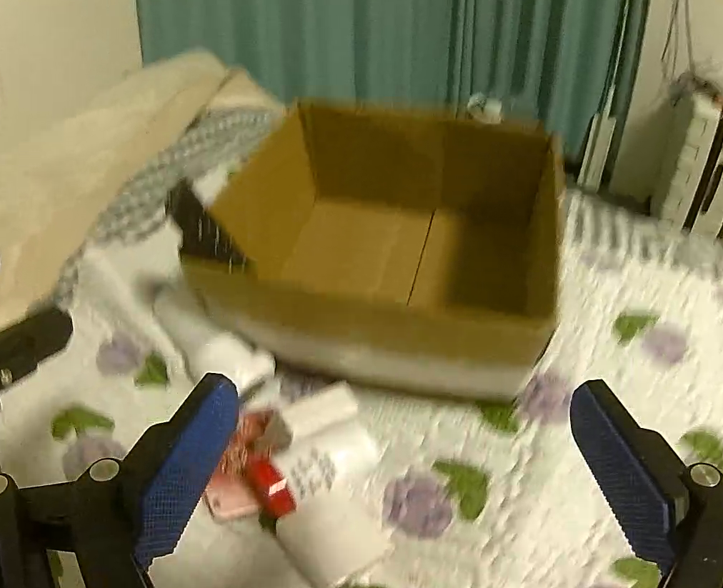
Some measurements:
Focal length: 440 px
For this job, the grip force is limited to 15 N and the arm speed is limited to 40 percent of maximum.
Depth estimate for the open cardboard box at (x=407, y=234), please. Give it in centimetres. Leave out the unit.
37.4
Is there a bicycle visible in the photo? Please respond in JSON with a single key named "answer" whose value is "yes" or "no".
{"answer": "no"}
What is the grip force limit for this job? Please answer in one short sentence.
The grip force limit is 15 N.
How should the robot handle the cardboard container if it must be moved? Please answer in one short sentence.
It should grip a side wall gently to avoid crushing or tearing the cardboard.
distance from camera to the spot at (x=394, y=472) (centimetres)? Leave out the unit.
25.6
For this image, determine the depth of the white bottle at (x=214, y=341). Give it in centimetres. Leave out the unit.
26.8
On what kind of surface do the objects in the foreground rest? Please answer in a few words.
A white floral quilt
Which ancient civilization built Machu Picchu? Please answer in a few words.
The Inca civilization
